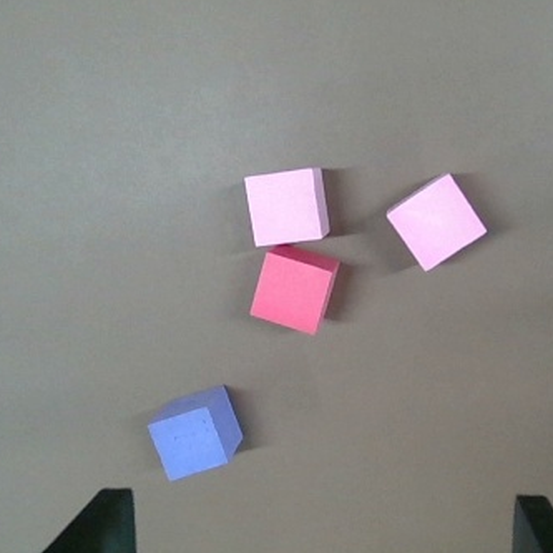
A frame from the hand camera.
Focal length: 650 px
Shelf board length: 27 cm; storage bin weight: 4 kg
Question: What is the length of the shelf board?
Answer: 27 cm

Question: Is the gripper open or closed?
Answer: The gripper is open, with its two dark jaws set well apart.

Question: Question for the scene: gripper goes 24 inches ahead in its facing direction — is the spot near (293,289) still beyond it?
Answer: Nope.

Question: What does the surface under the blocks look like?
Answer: Plain, smooth and grey-brown

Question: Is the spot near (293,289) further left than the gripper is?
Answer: Yep.

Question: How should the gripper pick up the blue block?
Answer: Close the jaws gently on two opposite side faces and lift it straight up.

